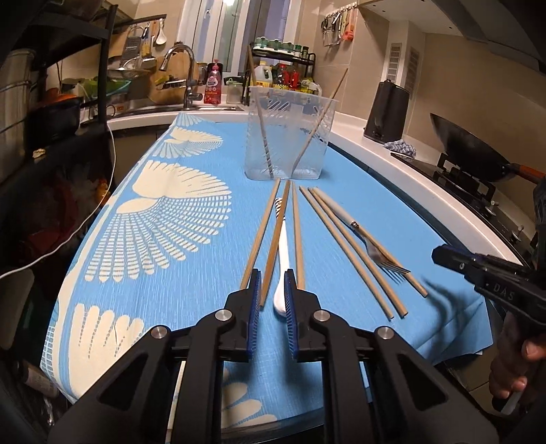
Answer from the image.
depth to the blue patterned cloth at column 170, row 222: 22.0 centimeters
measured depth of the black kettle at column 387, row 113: 59.6 centimeters
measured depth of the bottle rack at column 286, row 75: 99.6 centimeters
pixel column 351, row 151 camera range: 54.0 centimeters
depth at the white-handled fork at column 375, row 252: 22.7 centimeters
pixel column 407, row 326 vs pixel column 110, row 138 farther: pixel column 110, row 138
